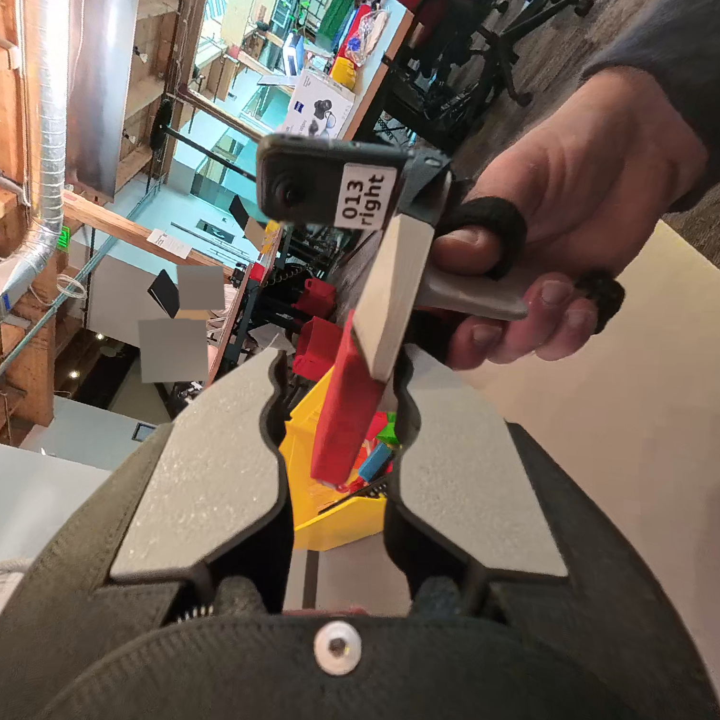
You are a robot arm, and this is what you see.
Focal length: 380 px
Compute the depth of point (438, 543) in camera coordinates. 6.4 centimetres.
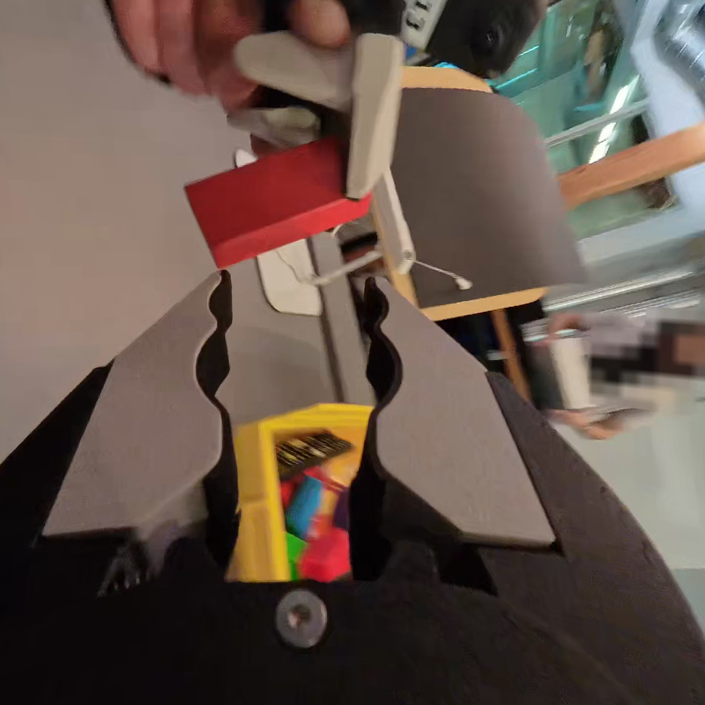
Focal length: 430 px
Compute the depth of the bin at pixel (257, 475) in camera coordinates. 36.1 centimetres.
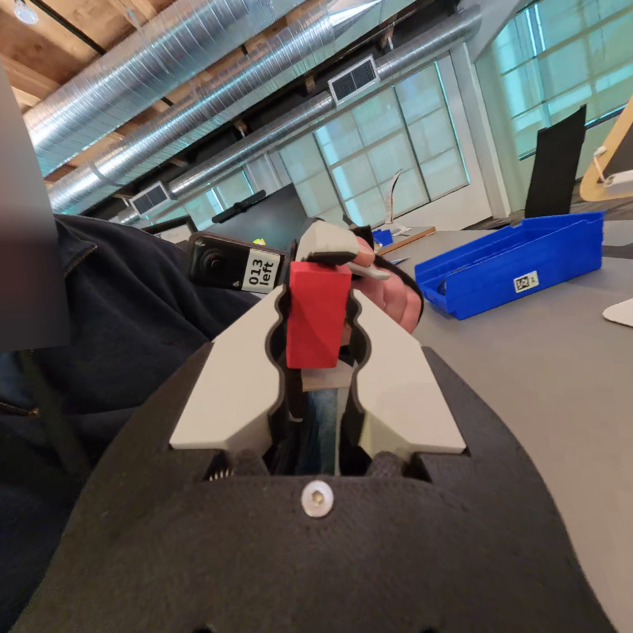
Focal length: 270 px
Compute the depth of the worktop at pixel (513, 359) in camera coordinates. 37.3 centimetres.
